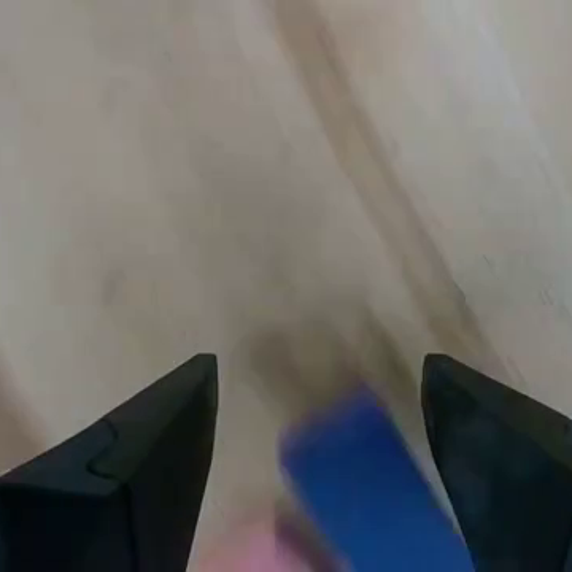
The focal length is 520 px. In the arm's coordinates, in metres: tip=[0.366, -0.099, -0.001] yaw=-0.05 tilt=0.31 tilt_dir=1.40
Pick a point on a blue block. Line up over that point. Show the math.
Blue block: pixel (363, 486)
Going straight down, the gripper lands at: (320, 371)
Gap right in the picture ≈ 0.009 m
Gap up in the picture ≈ -0.028 m
Picture right, in the arm's axes = (cos(yaw), sin(yaw)) = (cos(-0.05), sin(-0.05)) = (0.999, -0.050)
Picture up, in the arm's axes = (-sin(yaw), cos(yaw)) = (0.050, 0.999)
Move = gap right × picture right + gap up × picture up = 0.009 × (0.999, -0.050) + (-0.028) × (0.050, 0.999) = (0.008, -0.028) m
New position = tip + move = (0.366, -0.099) + (0.008, -0.028) = (0.374, -0.127) m
Length of the move = √(0.008² + (-0.028)²) = 0.029 m
Lined up to begin with (within 0.02 m)? 0.029 ≥ 0.02, so no
